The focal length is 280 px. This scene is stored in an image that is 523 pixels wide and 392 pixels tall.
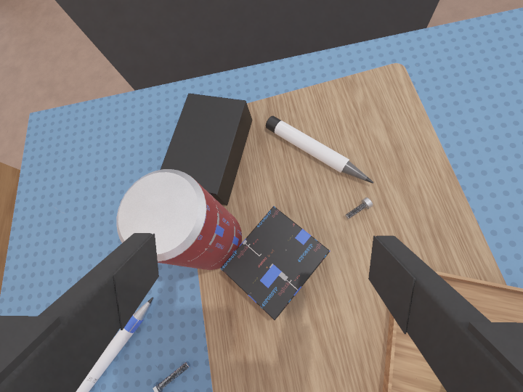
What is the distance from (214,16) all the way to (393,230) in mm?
543

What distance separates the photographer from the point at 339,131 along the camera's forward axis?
32.3cm

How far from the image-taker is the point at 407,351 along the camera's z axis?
0.248 metres

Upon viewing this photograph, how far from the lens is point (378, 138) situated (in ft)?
1.028

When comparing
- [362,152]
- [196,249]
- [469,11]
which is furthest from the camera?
[469,11]

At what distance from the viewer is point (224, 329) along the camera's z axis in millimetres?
279

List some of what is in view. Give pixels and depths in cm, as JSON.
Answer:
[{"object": "can", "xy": [179, 219], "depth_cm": 18.9}, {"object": "marker", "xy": [315, 148], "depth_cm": 30.4}, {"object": "box", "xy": [275, 261], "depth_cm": 26.0}, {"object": "bolt", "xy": [360, 207], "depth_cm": 28.6}]

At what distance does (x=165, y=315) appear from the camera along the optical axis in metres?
0.291

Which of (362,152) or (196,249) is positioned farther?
(362,152)

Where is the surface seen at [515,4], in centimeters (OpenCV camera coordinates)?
(95.7, -72.4, 106.6)

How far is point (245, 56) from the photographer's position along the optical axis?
68.3cm

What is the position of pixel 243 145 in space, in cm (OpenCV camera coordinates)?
(-2.1, -5.9, 33.0)

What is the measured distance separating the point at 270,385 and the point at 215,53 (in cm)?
65.8

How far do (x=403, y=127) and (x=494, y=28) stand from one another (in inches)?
6.72

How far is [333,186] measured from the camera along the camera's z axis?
1.001ft

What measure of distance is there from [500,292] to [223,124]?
30.4 centimetres

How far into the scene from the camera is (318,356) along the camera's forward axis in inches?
10.23
